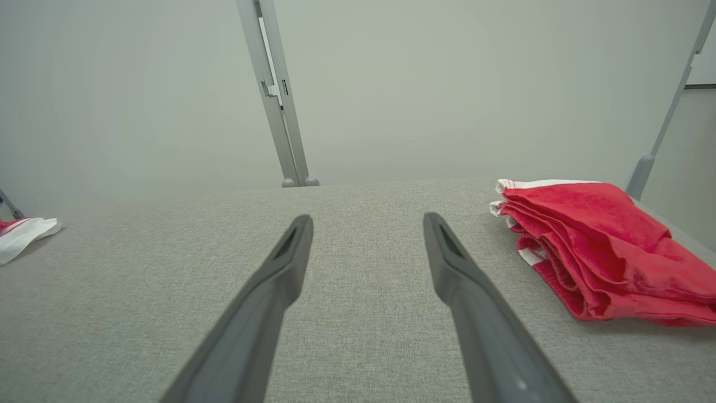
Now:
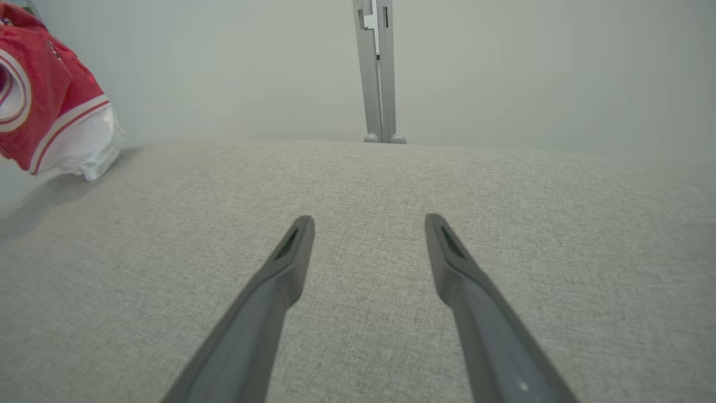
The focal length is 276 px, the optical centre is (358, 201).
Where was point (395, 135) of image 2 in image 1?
[308, 178]
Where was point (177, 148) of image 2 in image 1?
[100, 210]
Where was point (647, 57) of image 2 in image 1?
[473, 106]
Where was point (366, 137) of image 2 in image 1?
[283, 183]
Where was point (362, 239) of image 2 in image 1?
[263, 256]
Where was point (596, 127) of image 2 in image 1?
[453, 157]
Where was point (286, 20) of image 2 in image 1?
[199, 91]
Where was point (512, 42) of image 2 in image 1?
[381, 102]
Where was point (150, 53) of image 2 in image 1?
[59, 121]
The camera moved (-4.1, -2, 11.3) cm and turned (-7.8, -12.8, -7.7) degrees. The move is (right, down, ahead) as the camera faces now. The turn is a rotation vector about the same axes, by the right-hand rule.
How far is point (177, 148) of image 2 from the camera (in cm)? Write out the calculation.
Match in image 1: (100, 210)
Lens distortion: too large to triangulate
Depth ≈ 43.1 cm
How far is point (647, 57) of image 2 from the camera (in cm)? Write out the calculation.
Match in image 1: (473, 106)
Lens distortion: too large to triangulate
Depth ≈ 44.9 cm
